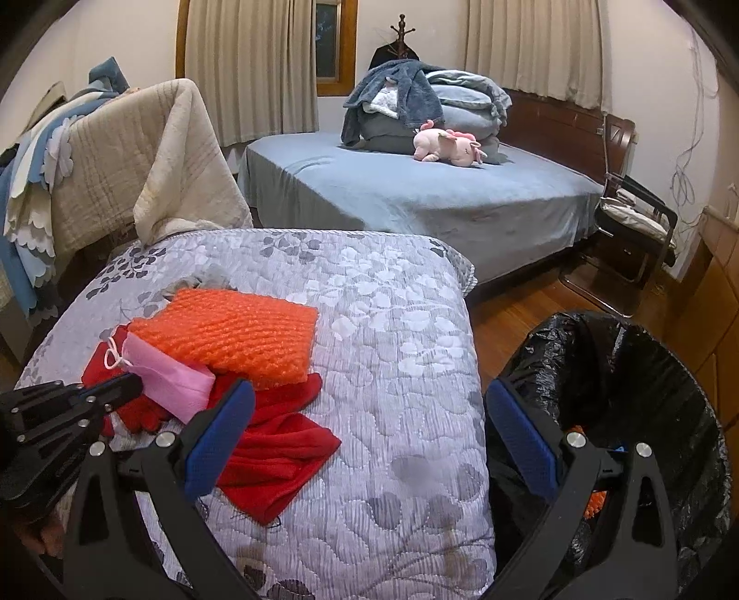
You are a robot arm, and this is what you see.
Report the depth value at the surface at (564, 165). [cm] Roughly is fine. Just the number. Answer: 161
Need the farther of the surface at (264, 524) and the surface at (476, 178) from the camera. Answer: surface at (476, 178)
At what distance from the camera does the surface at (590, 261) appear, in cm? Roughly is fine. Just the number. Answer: 141
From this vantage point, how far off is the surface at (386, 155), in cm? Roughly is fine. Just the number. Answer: 106
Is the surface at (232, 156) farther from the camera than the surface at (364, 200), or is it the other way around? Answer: surface at (232, 156)
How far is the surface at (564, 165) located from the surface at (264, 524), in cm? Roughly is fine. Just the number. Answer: 246
